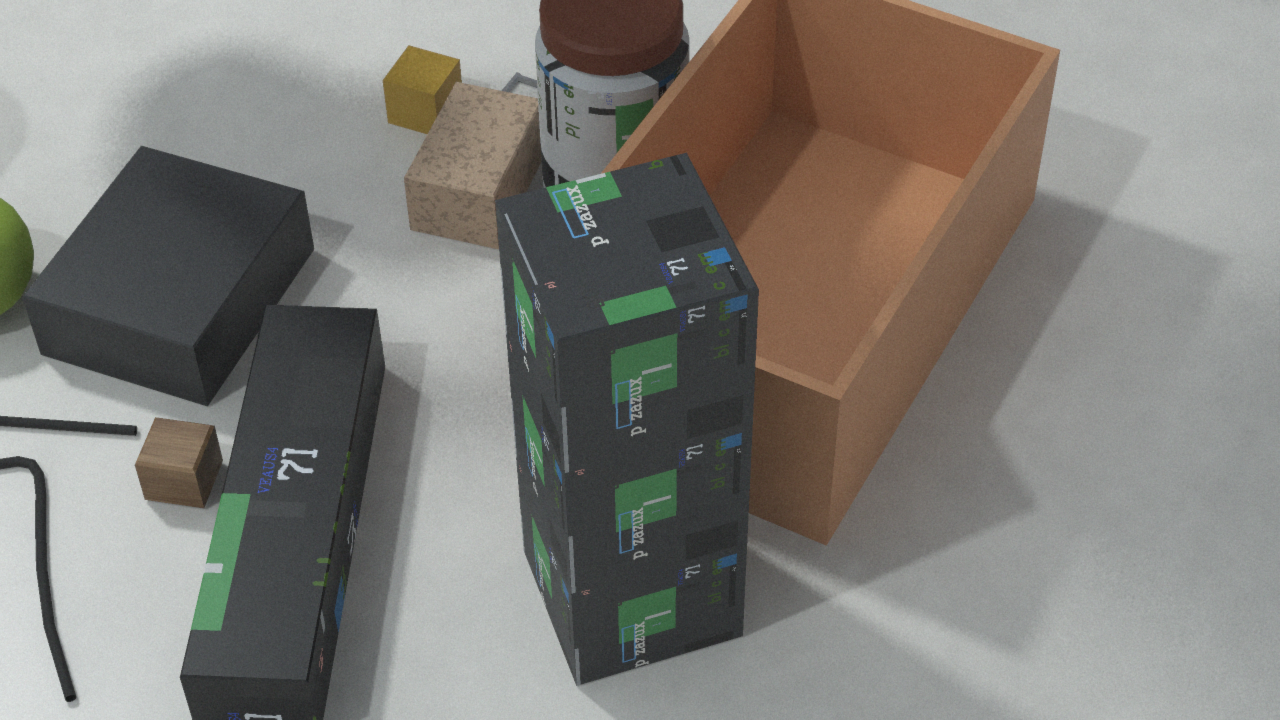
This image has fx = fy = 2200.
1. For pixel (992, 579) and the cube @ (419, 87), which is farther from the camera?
cube @ (419, 87)
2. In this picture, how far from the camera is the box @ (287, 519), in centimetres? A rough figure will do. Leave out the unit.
83
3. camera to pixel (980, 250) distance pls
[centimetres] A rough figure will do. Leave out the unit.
92
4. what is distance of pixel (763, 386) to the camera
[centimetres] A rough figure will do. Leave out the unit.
81
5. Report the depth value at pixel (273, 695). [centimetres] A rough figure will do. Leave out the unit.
79
